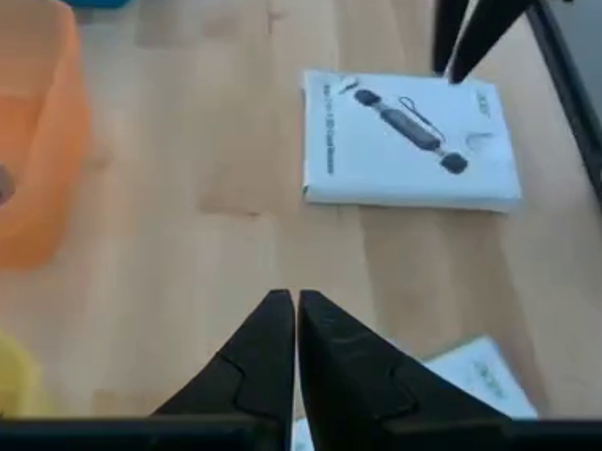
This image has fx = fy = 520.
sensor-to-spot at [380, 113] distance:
0.305 m
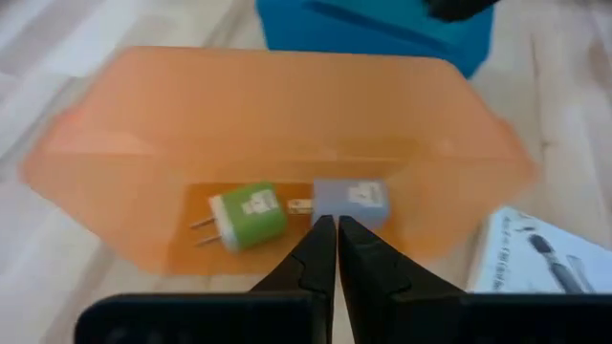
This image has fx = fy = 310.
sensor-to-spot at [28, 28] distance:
0.291 m
